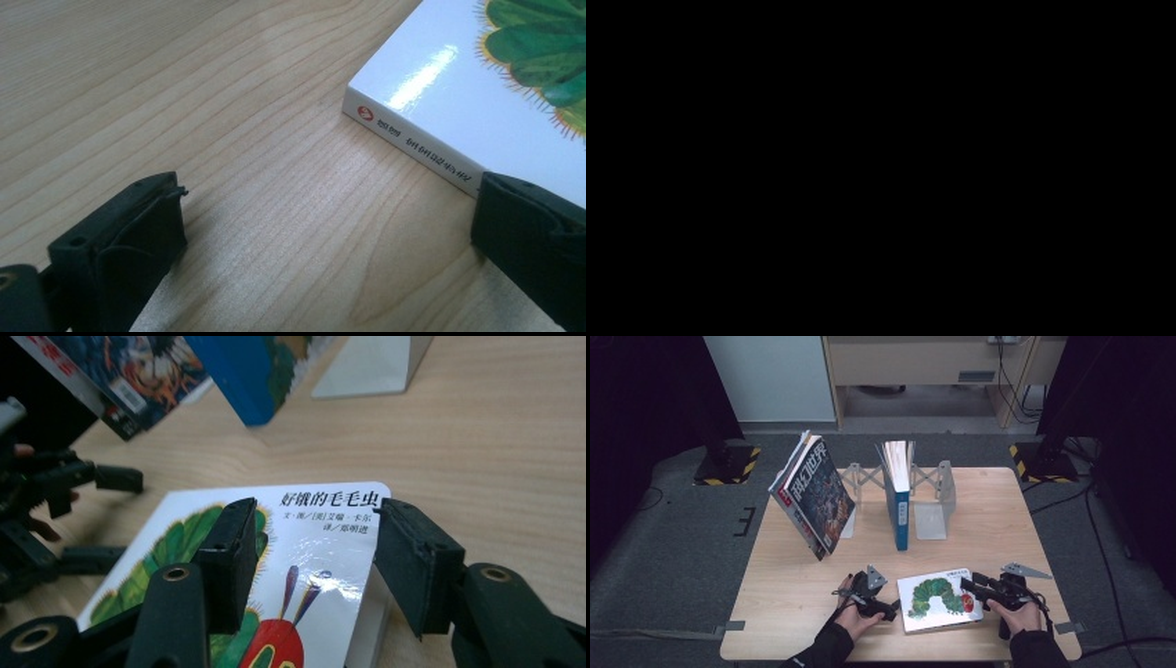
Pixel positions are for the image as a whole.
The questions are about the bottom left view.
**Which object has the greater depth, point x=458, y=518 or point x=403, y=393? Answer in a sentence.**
Looking at point x=458, y=518 and point x=403, y=393, the one further back is point x=403, y=393.

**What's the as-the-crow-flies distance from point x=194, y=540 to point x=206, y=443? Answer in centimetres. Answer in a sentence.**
The vector from point x=194, y=540 to point x=206, y=443 has a length of 13.9cm.

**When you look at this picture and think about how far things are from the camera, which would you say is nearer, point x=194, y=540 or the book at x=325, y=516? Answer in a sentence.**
Of point x=194, y=540 and the book at x=325, y=516, the shallower in depth is the book at x=325, y=516.

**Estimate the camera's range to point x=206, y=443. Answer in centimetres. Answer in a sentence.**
The depth of point x=206, y=443 is 29.3cm.

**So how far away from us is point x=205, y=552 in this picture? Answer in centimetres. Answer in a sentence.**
The camera depth at point x=205, y=552 is 7.2cm.

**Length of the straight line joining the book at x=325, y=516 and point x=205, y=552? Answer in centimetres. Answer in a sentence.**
In the real scene, the book at x=325, y=516 and point x=205, y=552 are separated by 9.2cm, point to point.

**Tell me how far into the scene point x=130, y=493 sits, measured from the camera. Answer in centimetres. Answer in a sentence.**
As far as I can tell, point x=130, y=493 is 29.9cm from the camera.

